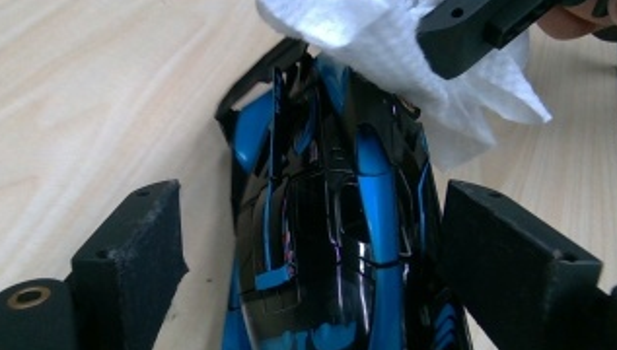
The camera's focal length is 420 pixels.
> Distance from camera to the spot at pixel (277, 317): does it exceed 13 cm? Write 1 for yes and 0 for no.
0
> Is the spot at pixel (205, 74) set back farther from the camera than the spot at pixel (326, 197)? Write 1 for yes and 0 for no.
1
> Quick one: depth of the spot at pixel (374, 269), in centimetres?
The depth is 8.8 cm.
> I'd like to know which is nearer the camera: the spot at pixel (456, 39) or the spot at pixel (143, 279).
That's the spot at pixel (143, 279).
> Tell me how far into the scene the spot at pixel (573, 4) sits, measured from the camera. In centimetres, please.
Looks like 12.1 cm.
